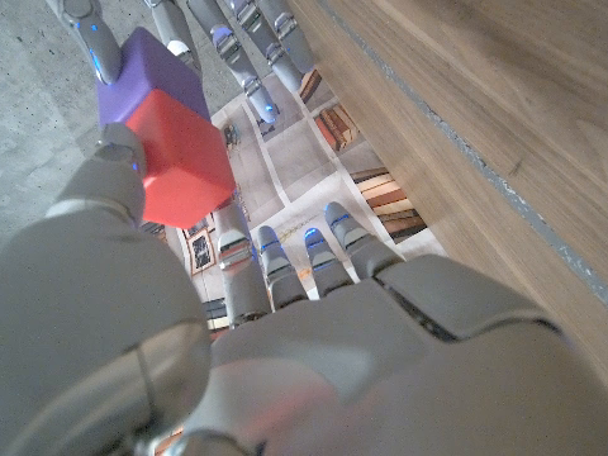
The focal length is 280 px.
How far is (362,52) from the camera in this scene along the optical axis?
436 mm

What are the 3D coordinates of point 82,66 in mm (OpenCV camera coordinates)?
(-557, -373, 686)

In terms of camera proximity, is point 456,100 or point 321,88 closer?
point 456,100

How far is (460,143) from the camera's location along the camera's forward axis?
12.12 inches

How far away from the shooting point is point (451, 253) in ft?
1.614

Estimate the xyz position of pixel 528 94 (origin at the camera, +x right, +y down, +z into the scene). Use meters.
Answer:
(0.149, -0.082, 0.202)

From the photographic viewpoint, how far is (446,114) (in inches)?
12.09

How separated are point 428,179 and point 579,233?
223 millimetres

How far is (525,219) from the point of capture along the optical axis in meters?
0.271

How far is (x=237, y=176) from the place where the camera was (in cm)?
78.7

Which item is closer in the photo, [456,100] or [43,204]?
[456,100]

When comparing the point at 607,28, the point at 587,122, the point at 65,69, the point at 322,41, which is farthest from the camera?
the point at 65,69

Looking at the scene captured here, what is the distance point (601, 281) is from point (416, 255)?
0.316m

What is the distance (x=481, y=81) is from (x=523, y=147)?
0.057 metres

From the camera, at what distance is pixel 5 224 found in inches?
36.45

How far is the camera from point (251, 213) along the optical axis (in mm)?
706

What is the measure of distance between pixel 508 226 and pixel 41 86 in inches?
39.57
